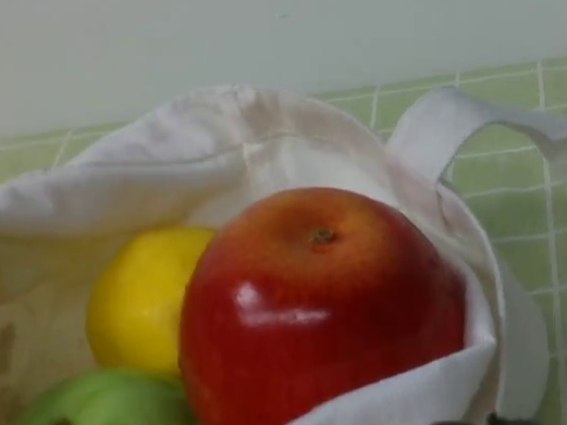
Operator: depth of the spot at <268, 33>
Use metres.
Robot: 0.592 m or so.
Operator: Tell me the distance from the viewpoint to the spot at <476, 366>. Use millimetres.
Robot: Roughly 255 mm.
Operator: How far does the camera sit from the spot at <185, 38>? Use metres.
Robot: Somewhere near 0.602 m.
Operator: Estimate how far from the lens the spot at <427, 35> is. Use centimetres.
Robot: Approximately 57.7 cm.
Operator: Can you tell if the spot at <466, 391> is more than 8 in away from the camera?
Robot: Yep.
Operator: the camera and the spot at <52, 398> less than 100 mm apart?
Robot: Nope.
